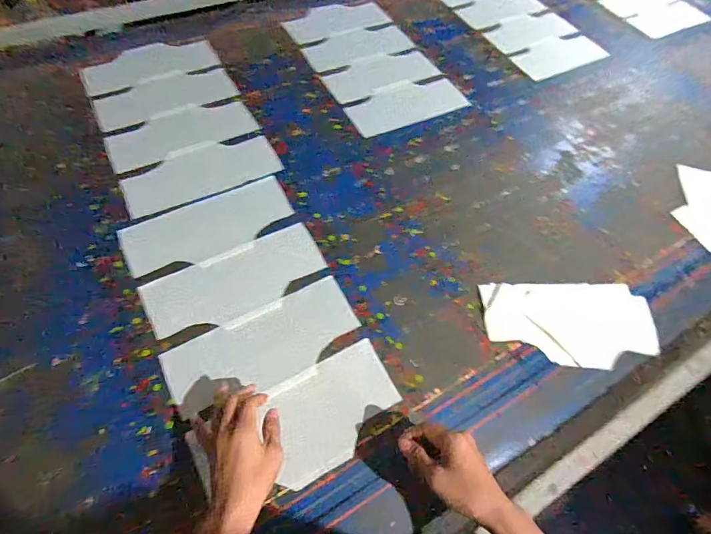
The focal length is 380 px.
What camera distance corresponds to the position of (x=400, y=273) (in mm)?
665

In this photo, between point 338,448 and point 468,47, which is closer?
point 338,448

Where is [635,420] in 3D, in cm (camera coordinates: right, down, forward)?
(42.0, 23.0, 57.4)

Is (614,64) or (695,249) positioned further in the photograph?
(614,64)

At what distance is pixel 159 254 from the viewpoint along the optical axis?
0.644m

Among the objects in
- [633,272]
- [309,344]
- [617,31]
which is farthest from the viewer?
[617,31]

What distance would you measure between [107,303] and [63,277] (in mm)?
71

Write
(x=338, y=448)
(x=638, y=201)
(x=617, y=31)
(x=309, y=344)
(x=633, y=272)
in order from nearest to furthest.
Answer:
(x=338, y=448) → (x=309, y=344) → (x=633, y=272) → (x=638, y=201) → (x=617, y=31)

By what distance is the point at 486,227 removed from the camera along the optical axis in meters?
0.727

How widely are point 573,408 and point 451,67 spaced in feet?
2.614

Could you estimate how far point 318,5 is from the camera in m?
1.062

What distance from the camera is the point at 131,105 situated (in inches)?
31.33

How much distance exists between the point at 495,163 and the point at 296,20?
2.185 ft

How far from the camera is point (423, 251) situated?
2.272 feet

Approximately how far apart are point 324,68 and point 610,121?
2.244 ft

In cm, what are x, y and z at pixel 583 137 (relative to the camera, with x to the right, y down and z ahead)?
(51.8, -29.2, 86.6)

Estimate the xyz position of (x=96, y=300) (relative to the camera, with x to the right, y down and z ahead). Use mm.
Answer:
(-401, 52, 591)

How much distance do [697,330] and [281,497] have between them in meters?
0.724

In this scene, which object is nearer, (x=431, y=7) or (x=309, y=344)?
(x=309, y=344)

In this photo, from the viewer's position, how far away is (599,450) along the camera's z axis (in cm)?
55.0

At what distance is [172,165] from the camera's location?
2.331 ft

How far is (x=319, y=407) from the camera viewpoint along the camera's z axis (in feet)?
1.815

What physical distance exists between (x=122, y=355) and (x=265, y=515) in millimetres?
307
